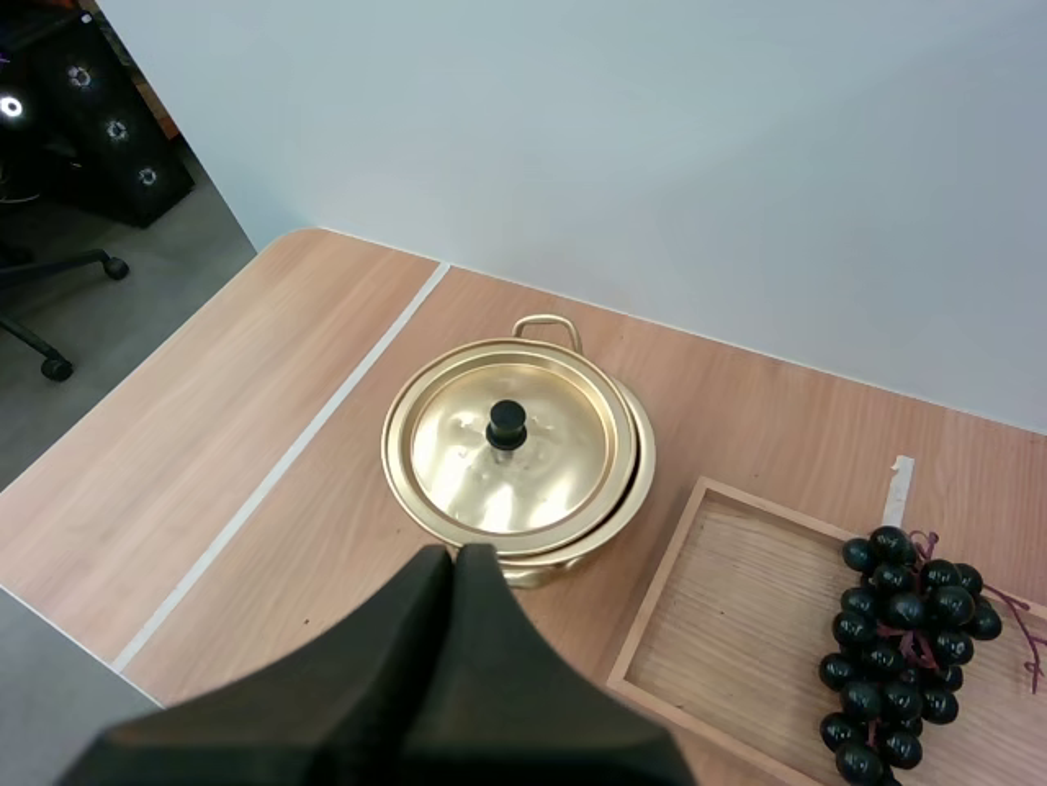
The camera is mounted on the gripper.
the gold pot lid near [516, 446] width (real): 17 cm
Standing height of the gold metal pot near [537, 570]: 7 cm
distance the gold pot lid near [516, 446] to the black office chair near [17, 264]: 225 cm
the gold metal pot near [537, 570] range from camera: 38 cm
